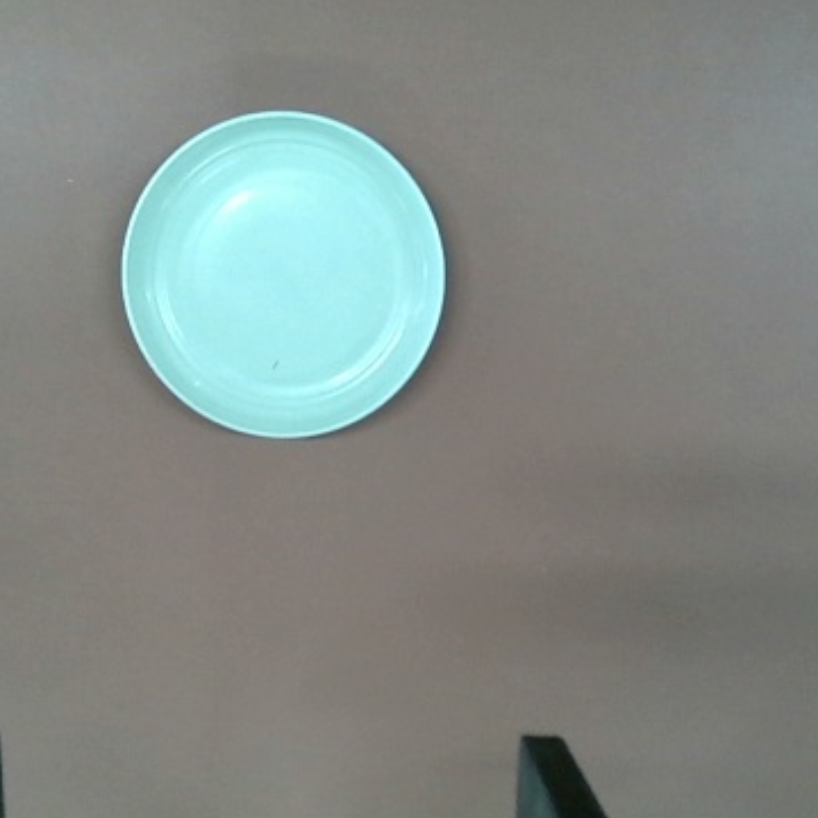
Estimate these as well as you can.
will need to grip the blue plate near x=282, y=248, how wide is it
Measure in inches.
~8 inches
